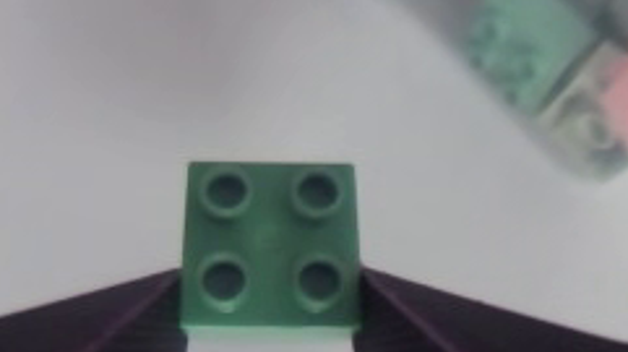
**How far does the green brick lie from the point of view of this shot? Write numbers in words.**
Ten centimetres.

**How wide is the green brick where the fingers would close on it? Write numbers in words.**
Three centimetres.

